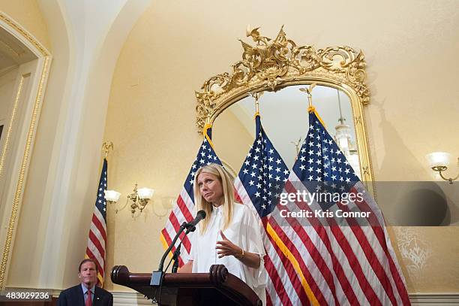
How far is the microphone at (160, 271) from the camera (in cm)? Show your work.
Edges: (200, 210), (151, 285)
True size across the view ≈ 37.1 cm
Size in pixels = sqrt((200 - 151)^2 + (285 - 210)^2) = 90 px
Focal length ≈ 390 px
Distance from the camera = focal length * true size / size in pixels = 390 * 37.1 / 90 = 160.8 cm
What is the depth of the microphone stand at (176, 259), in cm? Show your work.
Edges: (179, 243), (176, 272)
True size across the view ≈ 13.4 cm
Size in pixels = sqrt((179 - 176)^2 + (272 - 243)^2) = 29 px
Distance from the camera = focal length * true size / size in pixels = 390 * 13.4 / 29 = 180.2 cm
